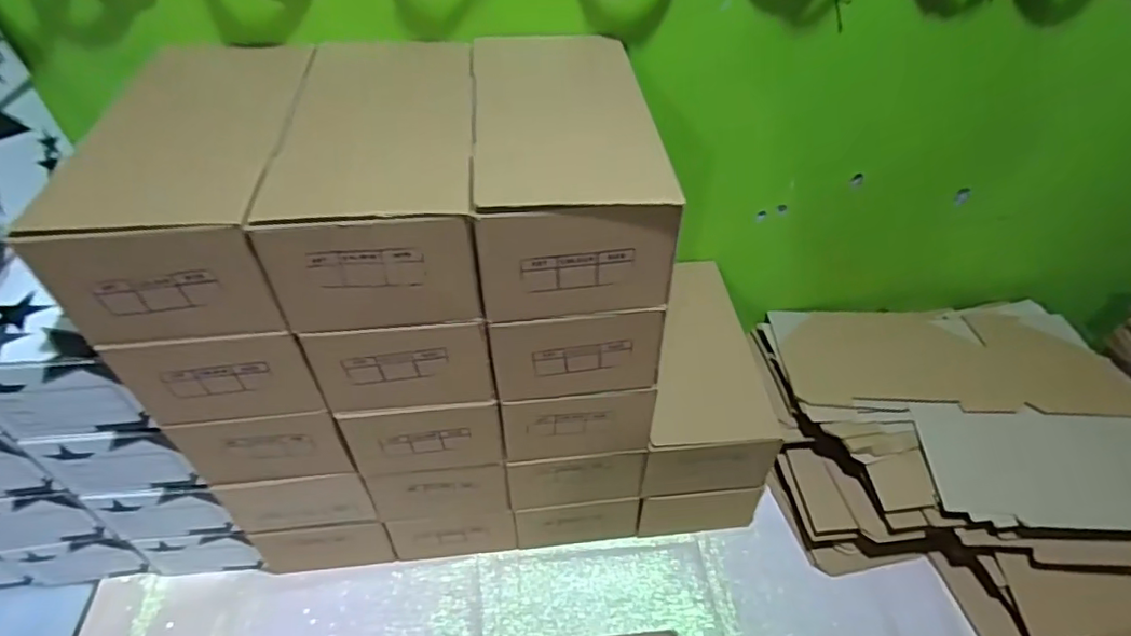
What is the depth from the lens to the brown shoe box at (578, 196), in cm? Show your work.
Edges: (576, 36), (576, 315)
Physical span parallel to the image plane ≈ 23.4 cm
Span in pixels = 315 − 36 = 279 px
Focal length ≈ 630 px
Distance from the camera = focal length × physical span ÷ span in pixels = 630 × 23.4 ÷ 279 = 52.8 cm
